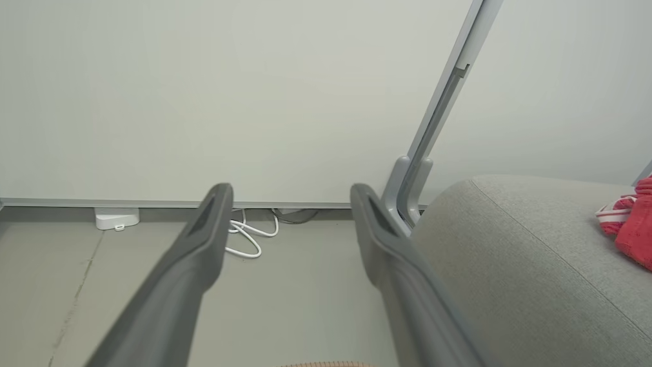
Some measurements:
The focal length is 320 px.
Which of point (202, 156) or point (102, 123) is the shorter distance from the camera?
point (102, 123)
Point (6, 14) further away than point (593, 161)?
no
Point (30, 35) is how far from the camera? Give it in mm. Just the number.
452
